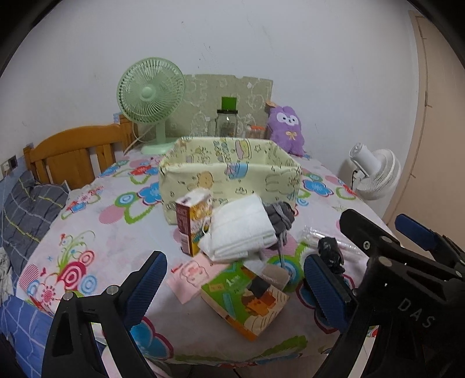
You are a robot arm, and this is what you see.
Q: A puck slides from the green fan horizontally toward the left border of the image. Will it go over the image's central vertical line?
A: no
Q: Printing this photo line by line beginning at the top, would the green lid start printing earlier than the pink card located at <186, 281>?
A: yes
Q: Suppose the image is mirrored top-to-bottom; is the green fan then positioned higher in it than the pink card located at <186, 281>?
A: no
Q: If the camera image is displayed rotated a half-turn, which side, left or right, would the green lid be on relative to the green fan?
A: left
